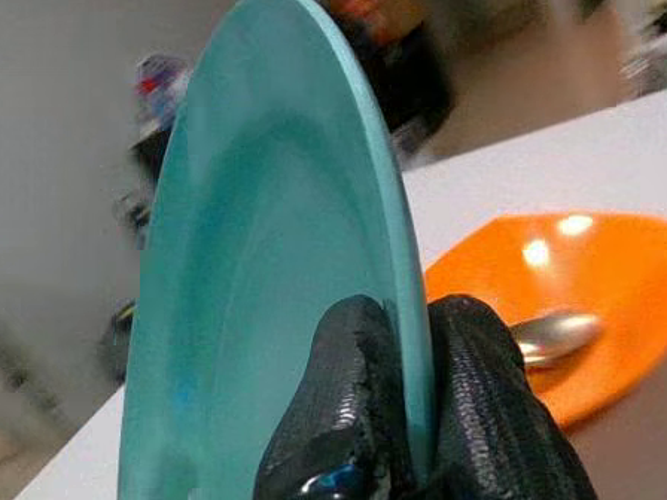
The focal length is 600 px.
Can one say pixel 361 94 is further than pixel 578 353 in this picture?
No

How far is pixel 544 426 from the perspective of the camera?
63 millimetres

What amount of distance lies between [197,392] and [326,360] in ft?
0.51

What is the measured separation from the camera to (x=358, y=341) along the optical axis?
0.247 feet

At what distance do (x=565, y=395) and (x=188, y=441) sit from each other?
190mm

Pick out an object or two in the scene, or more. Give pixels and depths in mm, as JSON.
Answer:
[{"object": "metal spoon", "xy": [553, 334], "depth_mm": 326}, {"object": "shiny orange bowl", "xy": [578, 296], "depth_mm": 346}]

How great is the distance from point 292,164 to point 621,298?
0.24m

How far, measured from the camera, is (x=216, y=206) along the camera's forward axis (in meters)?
0.20

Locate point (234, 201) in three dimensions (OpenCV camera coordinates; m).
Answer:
(-0.031, -0.015, 0.190)

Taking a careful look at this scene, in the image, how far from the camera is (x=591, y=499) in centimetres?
6.0

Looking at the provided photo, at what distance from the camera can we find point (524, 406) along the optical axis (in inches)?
2.53

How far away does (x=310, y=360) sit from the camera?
0.254ft

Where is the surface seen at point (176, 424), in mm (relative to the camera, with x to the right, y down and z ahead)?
(-57, 64, 220)

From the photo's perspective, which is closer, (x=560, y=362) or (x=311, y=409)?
(x=311, y=409)

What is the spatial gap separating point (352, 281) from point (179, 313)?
11.0cm

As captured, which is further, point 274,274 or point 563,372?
point 563,372

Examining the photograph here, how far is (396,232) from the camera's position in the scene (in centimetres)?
7.8

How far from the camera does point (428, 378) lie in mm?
69
